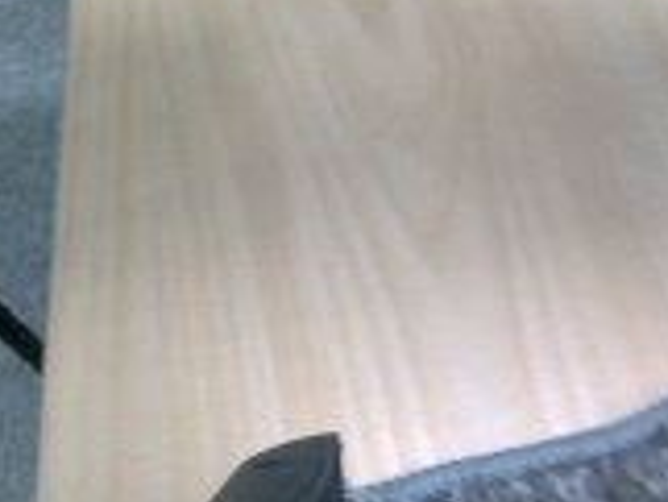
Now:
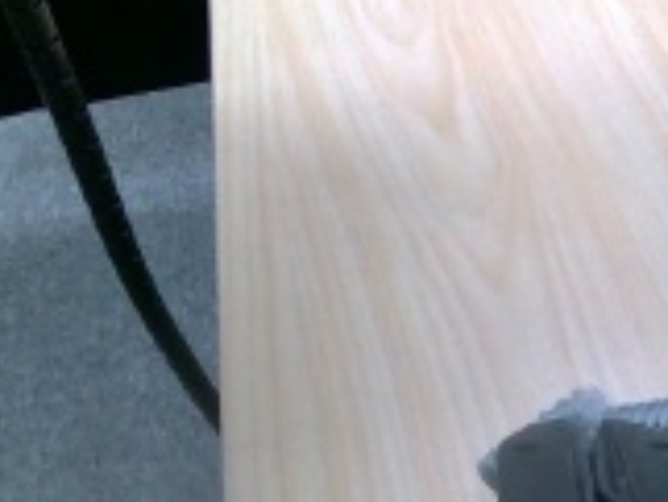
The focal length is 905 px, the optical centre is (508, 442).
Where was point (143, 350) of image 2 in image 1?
hidden
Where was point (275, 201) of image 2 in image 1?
[141, 118]
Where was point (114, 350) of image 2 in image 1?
hidden
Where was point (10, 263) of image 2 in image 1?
out of view
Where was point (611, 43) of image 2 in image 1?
out of view
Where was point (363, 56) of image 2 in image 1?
out of view
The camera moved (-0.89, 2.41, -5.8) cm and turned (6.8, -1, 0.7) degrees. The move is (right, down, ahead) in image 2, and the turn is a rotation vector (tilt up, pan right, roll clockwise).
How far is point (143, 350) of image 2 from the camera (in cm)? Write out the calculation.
Same point in image 1: hidden, so can't triangulate
Estimated depth ≈ 114.2 cm
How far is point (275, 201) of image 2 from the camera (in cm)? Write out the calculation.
Same point in image 1: (141, 118)
Lens distortion: small
Corrected for the turn = (141, 118) rotated by (-6.8, 1, -0.7) degrees = (168, 241)
Shift in x = 168 - 275 = -107 px
Pixels from centre = 168 - 508 = -340 px
Depth = (focal length × move right - pixels from centre × move ahead) / shift = (905 × (-0.89) - (-340) × (-5.8)) / (-107) = (-805.45 - 1972) / (-107) = -2777.45 / (-107) = 26.0 cm
